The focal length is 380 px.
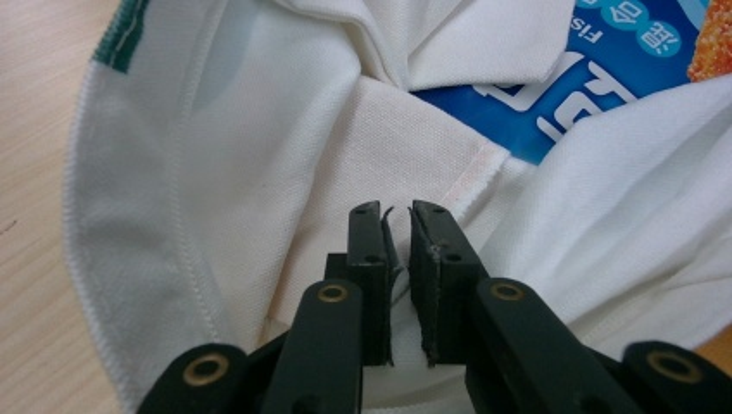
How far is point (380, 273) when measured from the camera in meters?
0.08

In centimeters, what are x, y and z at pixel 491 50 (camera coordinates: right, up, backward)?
(4.9, 6.1, -14.5)

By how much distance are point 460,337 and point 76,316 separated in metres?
0.18

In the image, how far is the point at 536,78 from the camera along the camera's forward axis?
5.39 inches

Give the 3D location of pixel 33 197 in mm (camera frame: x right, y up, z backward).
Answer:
(-176, 5, -197)

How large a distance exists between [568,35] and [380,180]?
0.294 ft

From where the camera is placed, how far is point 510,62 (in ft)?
0.46

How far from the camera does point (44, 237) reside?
0.19 m

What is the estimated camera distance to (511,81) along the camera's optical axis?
0.14 meters

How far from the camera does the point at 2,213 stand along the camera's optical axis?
0.629 ft

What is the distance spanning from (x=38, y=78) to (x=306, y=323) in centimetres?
28.4

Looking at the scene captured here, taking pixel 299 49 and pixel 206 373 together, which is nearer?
pixel 206 373

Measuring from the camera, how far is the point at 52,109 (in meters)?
0.23

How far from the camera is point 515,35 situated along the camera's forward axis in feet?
0.47

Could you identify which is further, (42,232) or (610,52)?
(42,232)

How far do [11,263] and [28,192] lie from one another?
1.59 inches

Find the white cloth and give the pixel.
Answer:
[259,156]

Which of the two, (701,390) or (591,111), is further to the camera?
(591,111)
